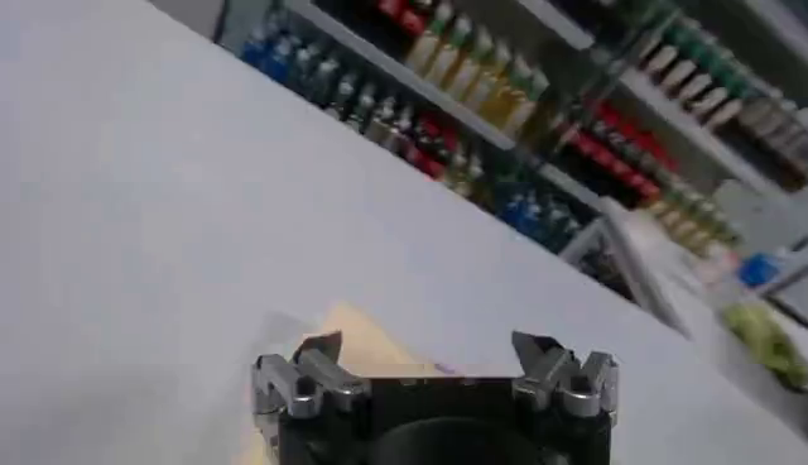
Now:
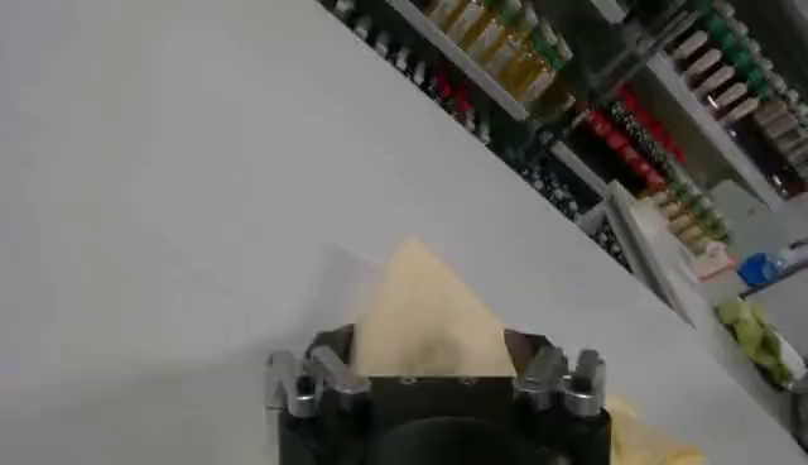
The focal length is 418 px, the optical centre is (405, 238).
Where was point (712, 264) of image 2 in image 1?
[717, 268]
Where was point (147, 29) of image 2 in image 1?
[120, 150]
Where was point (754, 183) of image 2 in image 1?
[752, 182]
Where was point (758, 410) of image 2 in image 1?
[765, 416]
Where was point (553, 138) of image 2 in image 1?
[542, 161]
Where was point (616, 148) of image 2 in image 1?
[606, 164]
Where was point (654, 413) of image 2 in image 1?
[624, 431]
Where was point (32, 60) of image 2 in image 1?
[26, 198]
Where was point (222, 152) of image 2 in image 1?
[182, 244]
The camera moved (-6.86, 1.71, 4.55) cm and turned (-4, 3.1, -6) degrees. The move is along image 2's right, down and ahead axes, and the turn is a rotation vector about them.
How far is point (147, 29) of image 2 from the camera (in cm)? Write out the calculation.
Same point in image 1: (120, 150)
Lens distortion: small
With the camera's turn undone = (120, 150) rotated by (4, -3.1, 6) degrees = (92, 82)
Parallax in x = 92 − 147 = -55 px
Pixels from centre = 92 − 405 = -313 px
Depth = (focal length × move right − pixels from centre × move ahead) / parallax = (418 × (-6.86) − (-313) × 4.55) / (-55) = (-2867.48 − (-1424.15)) / (-55) = -1443.33 / (-55) = 26.2 cm
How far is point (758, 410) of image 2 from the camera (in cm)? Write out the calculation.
Same point in image 1: (765, 416)
Lens distortion: small
With the camera's turn undone = (765, 416) rotated by (4, -3.1, 6) degrees = (701, 409)
Parallax in x = 701 − 758 = -57 px
Pixels from centre = 701 − 405 = 296 px
Depth = (focal length × move right − pixels from centre × move ahead) / parallax = (418 × (-6.86) − 296 × 4.55) / (-57) = (-2867.48 − 1346.8) / (-57) = -4214.28 / (-57) = 73.9 cm
